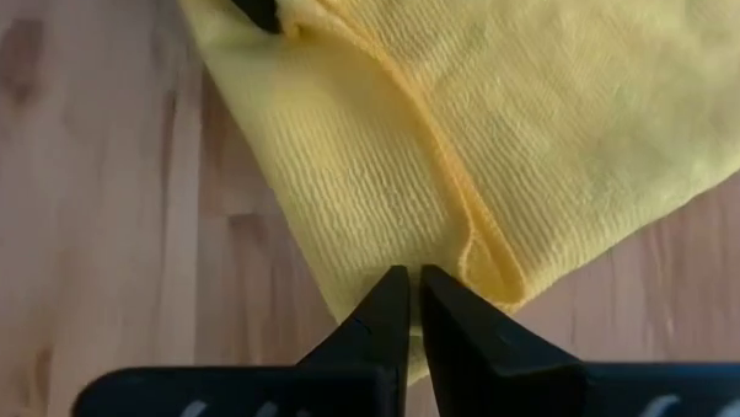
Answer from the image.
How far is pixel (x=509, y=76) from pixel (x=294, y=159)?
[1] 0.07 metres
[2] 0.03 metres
1
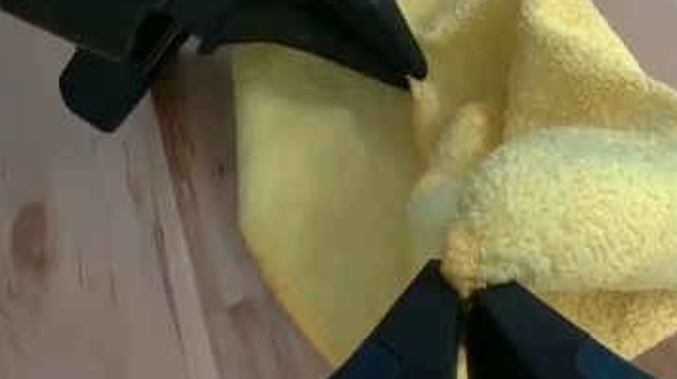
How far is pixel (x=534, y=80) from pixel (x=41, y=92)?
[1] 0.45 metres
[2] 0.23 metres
2
